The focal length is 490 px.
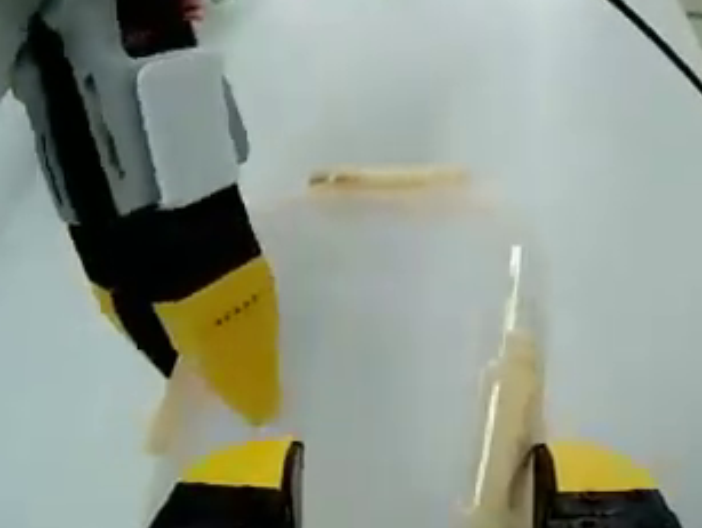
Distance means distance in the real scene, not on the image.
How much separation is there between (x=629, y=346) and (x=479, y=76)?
0.204 metres

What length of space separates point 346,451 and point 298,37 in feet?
1.192

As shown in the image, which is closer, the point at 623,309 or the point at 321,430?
the point at 623,309

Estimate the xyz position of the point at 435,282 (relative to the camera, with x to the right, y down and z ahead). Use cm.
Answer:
(4.0, 0.9, 23.1)

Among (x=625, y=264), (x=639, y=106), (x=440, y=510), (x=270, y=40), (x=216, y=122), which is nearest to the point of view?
(x=216, y=122)

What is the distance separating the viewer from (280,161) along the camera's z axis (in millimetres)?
322

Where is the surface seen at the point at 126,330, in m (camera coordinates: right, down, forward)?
(-0.078, 0.024, 0.155)

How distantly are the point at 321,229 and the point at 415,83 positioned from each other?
127 millimetres

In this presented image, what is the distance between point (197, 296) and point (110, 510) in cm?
21.0

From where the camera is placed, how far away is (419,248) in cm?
24.4

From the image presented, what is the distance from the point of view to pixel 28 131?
60.0 cm

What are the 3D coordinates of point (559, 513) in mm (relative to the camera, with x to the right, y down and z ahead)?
(35, 46, 73)

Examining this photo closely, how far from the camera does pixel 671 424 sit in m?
0.154

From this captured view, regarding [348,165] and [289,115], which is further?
[289,115]

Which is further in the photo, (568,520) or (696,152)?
(696,152)

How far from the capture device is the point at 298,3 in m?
0.460

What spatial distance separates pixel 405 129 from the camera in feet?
0.966

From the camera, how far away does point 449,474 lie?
0.597 feet

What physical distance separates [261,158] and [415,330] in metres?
0.176

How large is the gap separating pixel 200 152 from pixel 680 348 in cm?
19.2

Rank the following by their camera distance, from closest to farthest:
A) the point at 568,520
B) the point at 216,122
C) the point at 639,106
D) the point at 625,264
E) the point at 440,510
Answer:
the point at 568,520, the point at 216,122, the point at 440,510, the point at 625,264, the point at 639,106

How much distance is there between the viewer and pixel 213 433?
23.2 cm

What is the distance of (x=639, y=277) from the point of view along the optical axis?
19.0 centimetres
